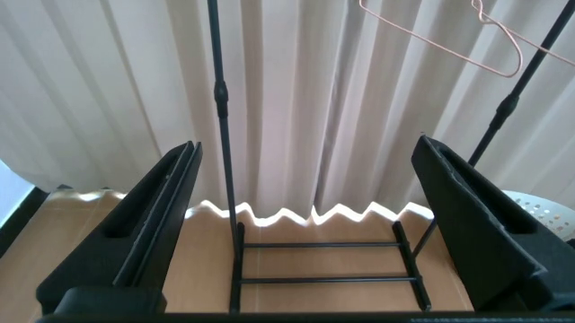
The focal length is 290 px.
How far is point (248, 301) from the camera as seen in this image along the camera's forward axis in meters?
1.173

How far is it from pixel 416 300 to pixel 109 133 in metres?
1.438

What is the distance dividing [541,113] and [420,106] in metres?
0.437

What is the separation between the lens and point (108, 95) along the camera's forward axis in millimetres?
1069

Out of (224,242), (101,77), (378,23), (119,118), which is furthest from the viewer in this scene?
(224,242)

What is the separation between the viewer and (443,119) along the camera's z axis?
1.081m

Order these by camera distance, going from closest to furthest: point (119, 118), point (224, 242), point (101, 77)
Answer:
point (101, 77) → point (119, 118) → point (224, 242)

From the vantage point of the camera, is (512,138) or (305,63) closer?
(305,63)

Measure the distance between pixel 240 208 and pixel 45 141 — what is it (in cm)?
87.4

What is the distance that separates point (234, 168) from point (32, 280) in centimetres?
94.7

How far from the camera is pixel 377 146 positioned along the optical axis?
1168 mm

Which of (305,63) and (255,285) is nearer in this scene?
(305,63)

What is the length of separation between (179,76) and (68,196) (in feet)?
3.498

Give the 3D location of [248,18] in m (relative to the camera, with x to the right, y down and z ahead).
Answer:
(-0.107, -0.407, 0.834)

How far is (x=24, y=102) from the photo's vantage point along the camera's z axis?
1074 millimetres

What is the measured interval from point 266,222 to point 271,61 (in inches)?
32.12

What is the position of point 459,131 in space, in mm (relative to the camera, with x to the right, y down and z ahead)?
(704, -122, 1192)

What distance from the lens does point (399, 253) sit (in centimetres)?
135.3

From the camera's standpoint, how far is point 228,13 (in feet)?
2.716

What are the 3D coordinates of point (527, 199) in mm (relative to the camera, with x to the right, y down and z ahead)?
(1006, 159, 1217)

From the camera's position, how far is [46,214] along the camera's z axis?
1.449m

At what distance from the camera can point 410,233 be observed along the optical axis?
143.6cm
